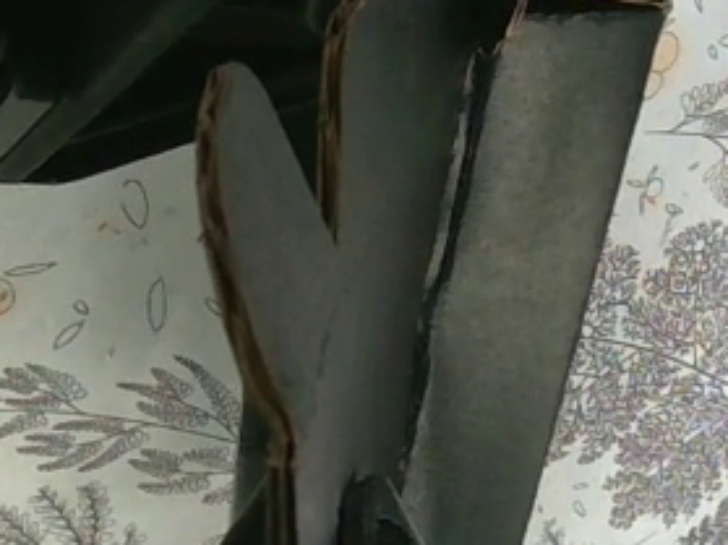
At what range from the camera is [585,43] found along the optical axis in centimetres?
15.5

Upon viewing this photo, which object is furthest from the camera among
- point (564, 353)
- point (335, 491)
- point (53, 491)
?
point (53, 491)

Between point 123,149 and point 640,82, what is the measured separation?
7.5 cm

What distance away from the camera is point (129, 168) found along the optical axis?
0.220 meters

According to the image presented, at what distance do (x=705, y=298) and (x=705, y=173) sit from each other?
0.138 feet

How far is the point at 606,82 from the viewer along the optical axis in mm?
159

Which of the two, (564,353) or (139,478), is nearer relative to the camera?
(564,353)

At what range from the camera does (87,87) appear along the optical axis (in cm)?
11.8

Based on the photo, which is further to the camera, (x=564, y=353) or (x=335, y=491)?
(x=564, y=353)

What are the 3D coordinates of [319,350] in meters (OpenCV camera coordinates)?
(-0.005, 0.008, 0.111)

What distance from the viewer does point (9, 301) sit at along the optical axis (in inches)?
8.72

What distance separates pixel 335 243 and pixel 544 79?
4.9 centimetres

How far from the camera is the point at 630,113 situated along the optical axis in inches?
6.40

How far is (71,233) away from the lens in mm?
221

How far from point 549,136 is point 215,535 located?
0.158 metres

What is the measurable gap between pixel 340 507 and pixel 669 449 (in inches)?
9.88

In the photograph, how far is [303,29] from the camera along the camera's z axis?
127mm

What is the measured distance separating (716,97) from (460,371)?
144 millimetres

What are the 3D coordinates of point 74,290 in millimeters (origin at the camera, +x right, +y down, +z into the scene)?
(-59, 4, 227)

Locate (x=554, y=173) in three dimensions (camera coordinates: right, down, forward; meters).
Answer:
(0.027, -0.014, 0.163)

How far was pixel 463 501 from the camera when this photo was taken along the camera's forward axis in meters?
0.186

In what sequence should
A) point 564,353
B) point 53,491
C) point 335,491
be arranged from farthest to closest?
1. point 53,491
2. point 564,353
3. point 335,491
